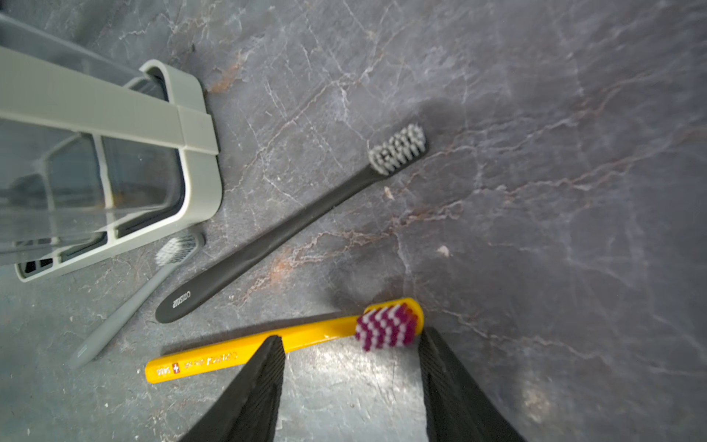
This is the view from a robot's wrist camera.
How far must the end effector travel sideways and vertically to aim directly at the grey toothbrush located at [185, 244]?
9.1 cm to the left and 1.3 cm up
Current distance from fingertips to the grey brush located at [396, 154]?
approximately 7.3 cm
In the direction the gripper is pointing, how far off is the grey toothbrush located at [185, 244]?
approximately 5.2 cm
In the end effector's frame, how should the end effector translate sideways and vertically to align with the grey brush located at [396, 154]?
1.7 cm to the right and 6.5 cm up
